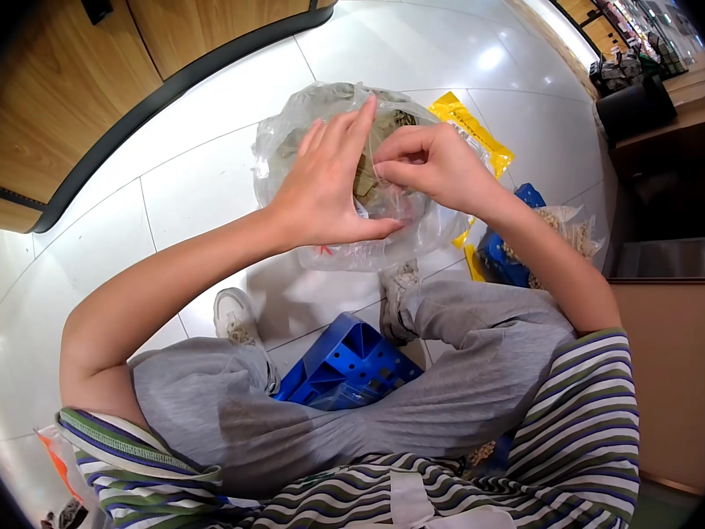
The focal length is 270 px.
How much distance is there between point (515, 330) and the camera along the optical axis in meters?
0.29

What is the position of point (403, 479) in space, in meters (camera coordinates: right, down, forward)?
(0.053, 0.228, 0.217)

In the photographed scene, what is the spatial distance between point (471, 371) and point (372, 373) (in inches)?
11.16

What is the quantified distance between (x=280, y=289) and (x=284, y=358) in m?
0.18

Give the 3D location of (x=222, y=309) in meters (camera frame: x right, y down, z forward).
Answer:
(-0.302, 0.102, 0.569)

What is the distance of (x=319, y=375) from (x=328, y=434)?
0.661 feet

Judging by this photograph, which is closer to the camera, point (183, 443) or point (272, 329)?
point (183, 443)

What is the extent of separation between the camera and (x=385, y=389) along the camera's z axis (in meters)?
0.57

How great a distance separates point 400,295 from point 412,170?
16.83 inches

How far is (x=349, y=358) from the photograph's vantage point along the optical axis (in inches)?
21.65

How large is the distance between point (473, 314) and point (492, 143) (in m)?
0.72

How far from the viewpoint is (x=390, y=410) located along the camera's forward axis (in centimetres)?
40.2

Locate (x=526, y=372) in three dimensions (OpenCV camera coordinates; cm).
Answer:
(21.0, 12.9, 25.8)

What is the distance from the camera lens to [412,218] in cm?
56.8

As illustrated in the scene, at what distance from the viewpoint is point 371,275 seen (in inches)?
28.07

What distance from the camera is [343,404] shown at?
0.53 metres

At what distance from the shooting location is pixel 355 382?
550 mm

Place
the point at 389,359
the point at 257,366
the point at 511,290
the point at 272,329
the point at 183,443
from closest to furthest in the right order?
the point at 183,443 < the point at 511,290 < the point at 257,366 < the point at 389,359 < the point at 272,329

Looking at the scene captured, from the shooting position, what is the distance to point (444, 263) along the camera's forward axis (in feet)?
2.53

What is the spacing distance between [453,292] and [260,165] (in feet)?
1.26

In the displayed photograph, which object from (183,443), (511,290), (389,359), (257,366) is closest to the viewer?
(183,443)

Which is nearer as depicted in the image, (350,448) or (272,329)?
(350,448)

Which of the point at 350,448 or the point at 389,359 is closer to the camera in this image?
the point at 350,448
